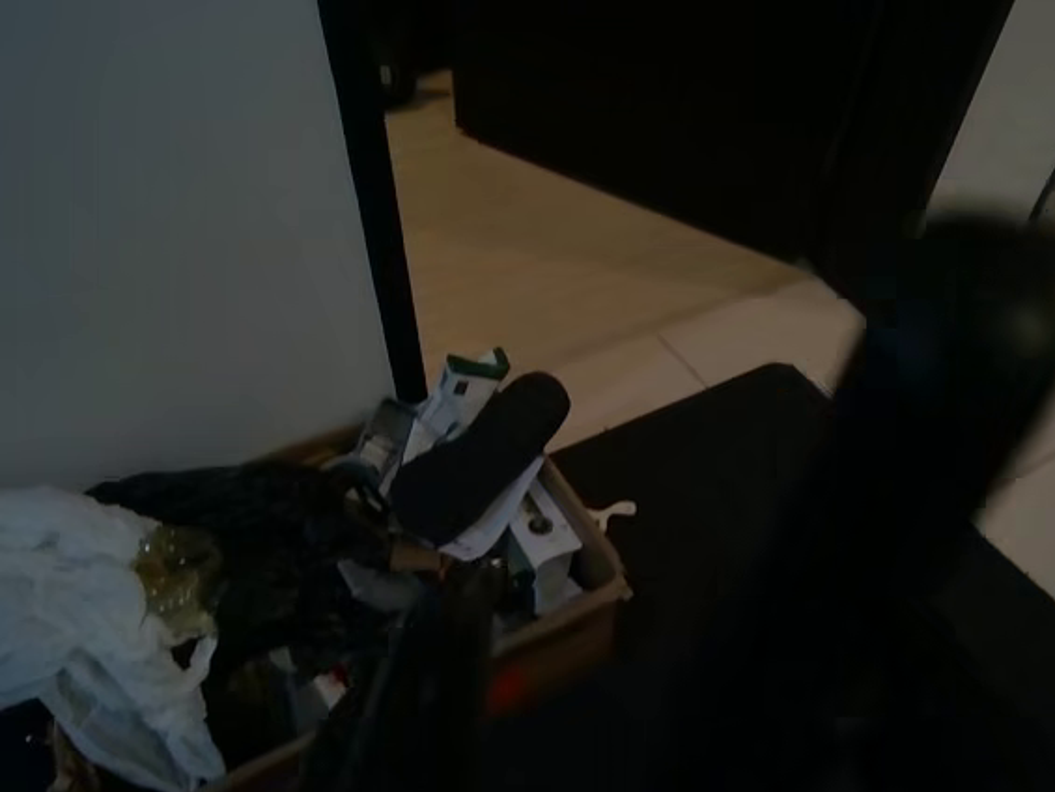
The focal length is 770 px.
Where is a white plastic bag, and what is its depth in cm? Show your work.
Pixel: (84, 649)
Opposite edges: (112, 509), (112, 770)
Apparent size = 770 - 509 = 261 px
Real size: about 18.5 cm
Depth = focal length * real size / apparent size = 770 * 18.5 / 261 = 54.6 cm
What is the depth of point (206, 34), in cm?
46.2
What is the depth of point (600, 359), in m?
1.153
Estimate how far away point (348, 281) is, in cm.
64.4
